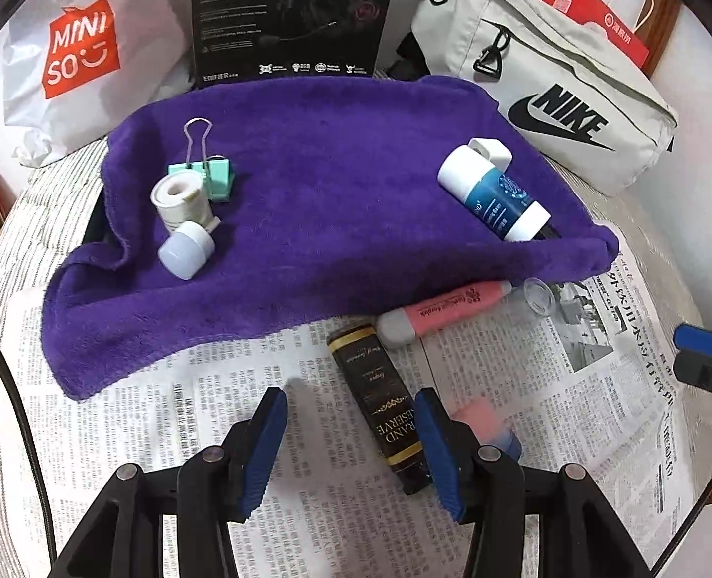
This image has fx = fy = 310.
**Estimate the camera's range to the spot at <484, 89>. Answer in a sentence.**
It's 0.258 meters away.

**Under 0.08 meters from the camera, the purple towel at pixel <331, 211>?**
No

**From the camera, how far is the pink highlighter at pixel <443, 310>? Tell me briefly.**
Maybe 0.145 meters.

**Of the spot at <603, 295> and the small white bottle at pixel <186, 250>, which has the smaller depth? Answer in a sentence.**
The small white bottle at pixel <186, 250> is closer.

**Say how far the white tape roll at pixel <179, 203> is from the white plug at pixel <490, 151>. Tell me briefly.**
Looks like 0.216 meters.

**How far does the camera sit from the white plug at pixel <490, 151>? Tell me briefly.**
Somewhere near 0.206 meters.

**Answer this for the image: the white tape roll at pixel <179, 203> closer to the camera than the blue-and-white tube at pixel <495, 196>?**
Yes

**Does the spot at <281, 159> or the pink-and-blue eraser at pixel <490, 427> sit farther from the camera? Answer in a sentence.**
It would be the spot at <281, 159>.

